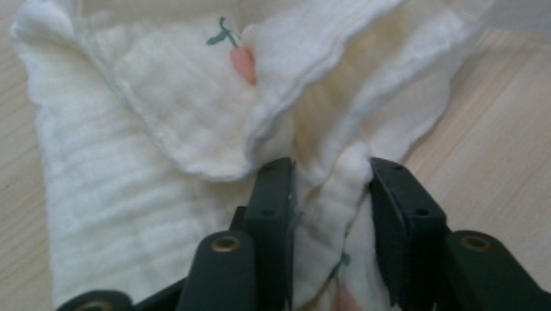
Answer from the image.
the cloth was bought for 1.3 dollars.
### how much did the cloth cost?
1.3 dollars

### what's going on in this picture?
a black gripper is closed around a bunched-up, cream-colored cloth with a small fruit or vegetable print, on a light wood surface.

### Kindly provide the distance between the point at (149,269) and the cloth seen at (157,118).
4.2 centimetres.

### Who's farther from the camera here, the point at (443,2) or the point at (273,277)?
The point at (443,2).

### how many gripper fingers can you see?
there are two gripper fingers.

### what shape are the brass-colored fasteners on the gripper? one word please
round

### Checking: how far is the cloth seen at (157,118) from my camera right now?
10.4 centimetres.

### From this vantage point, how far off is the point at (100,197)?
9.8 centimetres.

